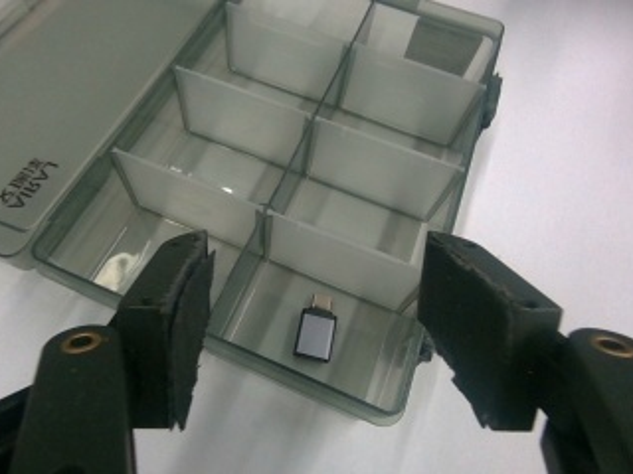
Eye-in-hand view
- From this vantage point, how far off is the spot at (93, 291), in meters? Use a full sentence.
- Relative to the camera, the spot at (93, 291) sits at a depth of 0.134 m.
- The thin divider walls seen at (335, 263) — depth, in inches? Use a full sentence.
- In this image, the depth of the thin divider walls seen at (335, 263) is roughly 6.6 in.
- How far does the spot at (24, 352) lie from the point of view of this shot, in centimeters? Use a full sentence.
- The spot at (24, 352) appears at a camera distance of 15.9 cm.
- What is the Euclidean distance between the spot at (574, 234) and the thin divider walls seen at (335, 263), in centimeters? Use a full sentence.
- A string stretched from the spot at (574, 234) to the thin divider walls seen at (335, 263) would measure 13.1 cm.
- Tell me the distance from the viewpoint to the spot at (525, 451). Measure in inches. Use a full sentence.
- The z-distance from the camera to the spot at (525, 451) is 6.8 in.
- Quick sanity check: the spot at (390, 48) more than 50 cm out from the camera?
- nope
